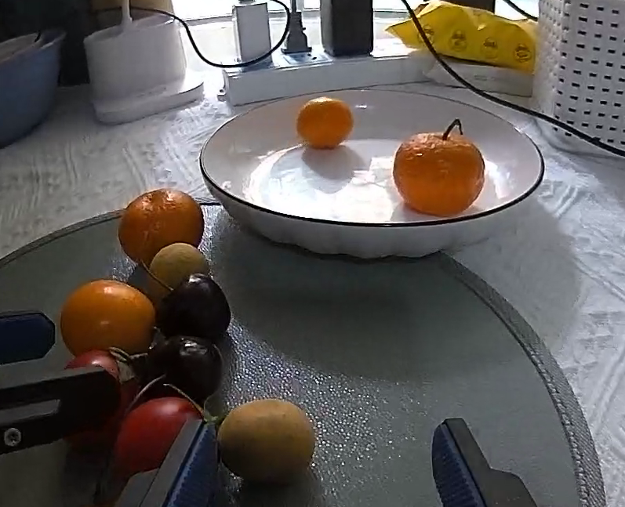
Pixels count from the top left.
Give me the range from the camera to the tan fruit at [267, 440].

5 inches

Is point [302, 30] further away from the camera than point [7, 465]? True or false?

true

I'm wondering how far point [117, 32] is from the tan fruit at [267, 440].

17 inches

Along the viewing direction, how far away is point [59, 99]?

18 inches

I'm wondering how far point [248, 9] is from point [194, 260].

11 inches

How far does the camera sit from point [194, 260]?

7 inches

